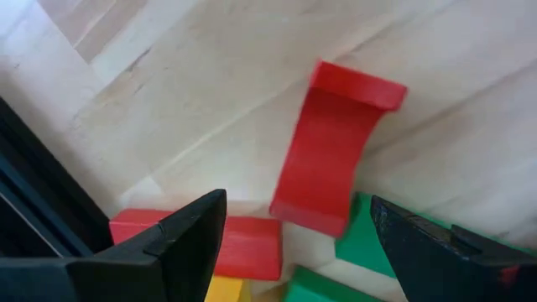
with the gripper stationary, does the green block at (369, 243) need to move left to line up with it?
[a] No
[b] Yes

[b] Yes

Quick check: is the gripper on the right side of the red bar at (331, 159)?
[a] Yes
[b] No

[b] No

